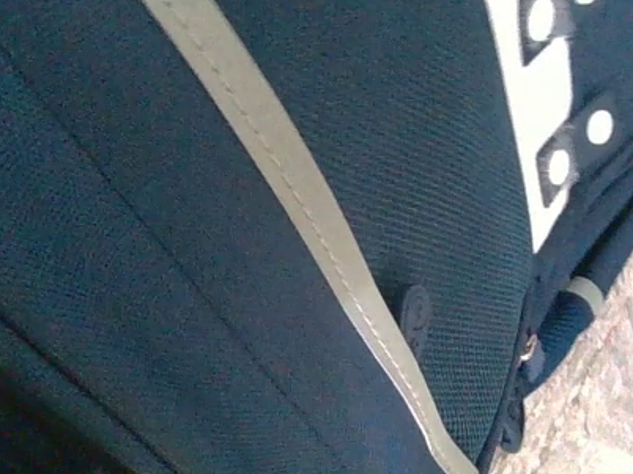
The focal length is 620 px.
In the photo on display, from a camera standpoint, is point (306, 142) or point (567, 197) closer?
point (306, 142)

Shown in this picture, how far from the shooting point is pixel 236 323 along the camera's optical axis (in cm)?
10.7

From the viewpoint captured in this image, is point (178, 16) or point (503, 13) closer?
point (178, 16)

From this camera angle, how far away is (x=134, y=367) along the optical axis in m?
0.094

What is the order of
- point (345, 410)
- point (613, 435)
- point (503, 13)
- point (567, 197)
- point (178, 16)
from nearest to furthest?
point (178, 16)
point (345, 410)
point (503, 13)
point (567, 197)
point (613, 435)

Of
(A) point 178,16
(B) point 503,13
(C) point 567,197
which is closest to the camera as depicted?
(A) point 178,16

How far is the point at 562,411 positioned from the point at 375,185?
34.1cm

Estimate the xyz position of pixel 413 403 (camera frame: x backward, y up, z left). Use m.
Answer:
(-0.149, -0.041, -0.024)

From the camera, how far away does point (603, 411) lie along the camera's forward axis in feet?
1.475

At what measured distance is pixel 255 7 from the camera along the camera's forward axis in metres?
0.105

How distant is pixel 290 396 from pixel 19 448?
0.047m

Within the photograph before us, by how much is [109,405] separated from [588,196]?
9.64 inches

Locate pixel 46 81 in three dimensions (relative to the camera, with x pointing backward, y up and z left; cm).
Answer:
(-8.3, 2.0, 3.5)

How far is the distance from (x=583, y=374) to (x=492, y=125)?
320mm

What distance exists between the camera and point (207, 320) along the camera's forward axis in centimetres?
10.3

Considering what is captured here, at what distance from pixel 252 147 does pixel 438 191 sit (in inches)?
2.24

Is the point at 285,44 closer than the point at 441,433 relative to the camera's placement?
Yes

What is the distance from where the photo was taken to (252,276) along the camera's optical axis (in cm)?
10.9

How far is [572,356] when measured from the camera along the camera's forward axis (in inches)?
15.94

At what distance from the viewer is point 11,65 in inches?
3.16

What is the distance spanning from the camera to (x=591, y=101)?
25.3 cm

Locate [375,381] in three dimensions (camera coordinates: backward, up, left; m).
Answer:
(-0.137, -0.033, -0.013)
